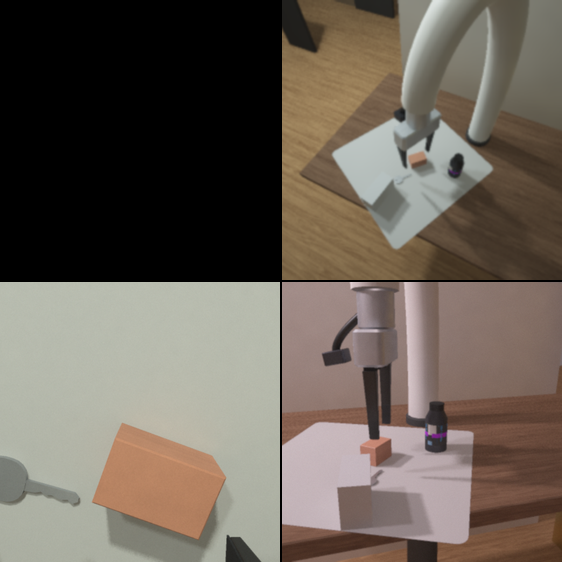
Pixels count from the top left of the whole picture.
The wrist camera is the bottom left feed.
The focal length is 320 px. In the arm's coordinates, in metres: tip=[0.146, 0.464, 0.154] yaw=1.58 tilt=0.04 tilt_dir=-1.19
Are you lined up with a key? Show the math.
Key: at (16, 481)
Where the gripper would land: (125, 489)
Offset right in the image ~ -0.063 m
Offset up in the image ~ 0.006 m
Image right, in the arm's axes = (cos(yaw), sin(yaw)) = (cos(1.58), sin(1.58)) = (-0.009, 1.000)
Image up, in the arm's axes = (-sin(yaw), cos(yaw)) = (-1.000, -0.009)
Move = offset right * image right + offset up * image up = -0.063 * (-0.009, 1.000) + 0.006 * (-1.000, -0.009) = (-0.005, -0.063) m
New position = tip + move = (0.146, 0.464) + (-0.005, -0.063) = (0.141, 0.401) m
Distance to move = sqrt((-0.005)**2 + (-0.063)**2) = 0.063 m
Lined up (within 0.02 m)? 0.063 >= 0.02, so no
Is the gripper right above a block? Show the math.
Block: at (160, 481)
Where the gripper would land: (125, 489)
Offset right in the image ~ 0.018 m
Offset up in the image ~ 0.019 m
Image right, in the arm's axes = (cos(yaw), sin(yaw)) = (cos(1.58), sin(1.58)) = (-0.009, 1.000)
Image up, in the arm's axes = (-sin(yaw), cos(yaw)) = (-1.000, -0.009)
Move = offset right * image right + offset up * image up = 0.018 * (-0.009, 1.000) + 0.019 * (-1.000, -0.009) = (-0.019, 0.018) m
New position = tip + move = (0.146, 0.464) + (-0.019, 0.018) = (0.127, 0.482) m
Distance to move = sqrt((-0.019)**2 + 0.018**2) = 0.026 m
Lined up (within 0.02 m)? 0.026 >= 0.02, so no
